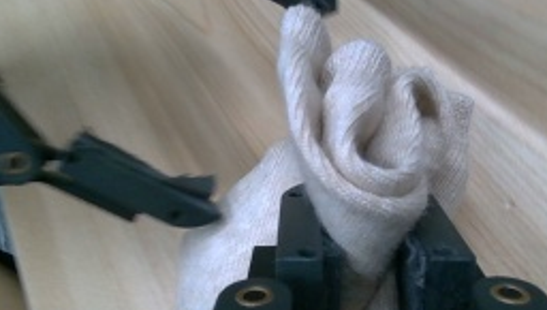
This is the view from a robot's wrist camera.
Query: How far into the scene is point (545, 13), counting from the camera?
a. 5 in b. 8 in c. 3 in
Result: a
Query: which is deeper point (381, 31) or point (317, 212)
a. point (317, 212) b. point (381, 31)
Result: b
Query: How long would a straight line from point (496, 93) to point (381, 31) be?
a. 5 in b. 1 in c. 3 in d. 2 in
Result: d
